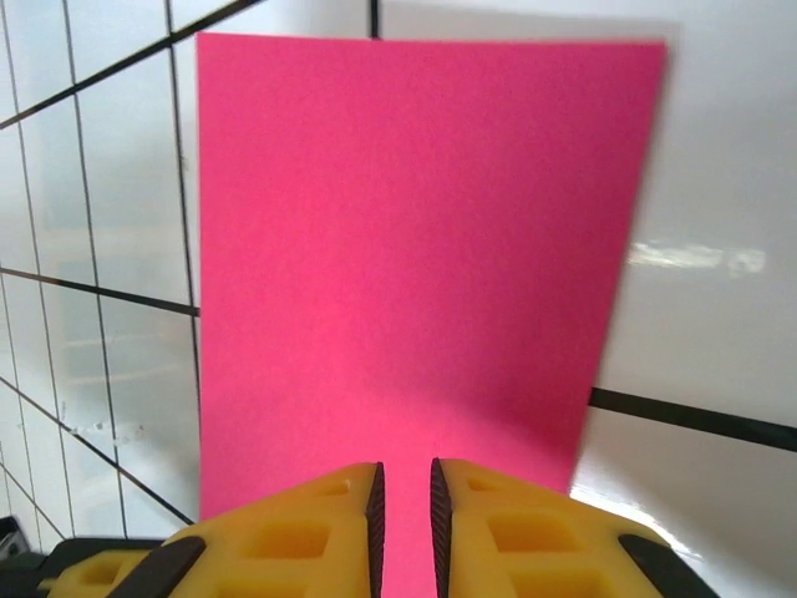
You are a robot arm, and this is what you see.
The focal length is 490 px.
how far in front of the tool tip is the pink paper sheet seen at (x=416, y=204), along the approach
Approx. 1.7 in.

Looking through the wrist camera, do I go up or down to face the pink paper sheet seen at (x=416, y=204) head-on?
Up, as the camera sees it.

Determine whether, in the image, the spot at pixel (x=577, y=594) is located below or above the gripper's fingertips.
In the image, the spot at pixel (x=577, y=594) is below the gripper's fingertips.

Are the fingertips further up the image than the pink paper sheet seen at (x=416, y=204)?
No.

